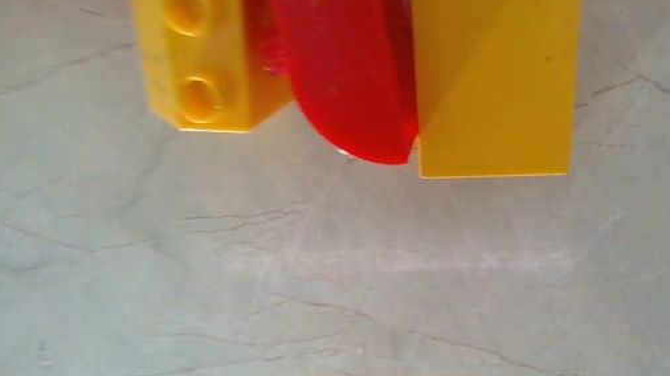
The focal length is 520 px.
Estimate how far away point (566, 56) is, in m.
0.100
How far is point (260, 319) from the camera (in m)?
0.160
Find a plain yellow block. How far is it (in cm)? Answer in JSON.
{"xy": [495, 47], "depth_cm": 10.1}
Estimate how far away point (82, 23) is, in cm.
12.9
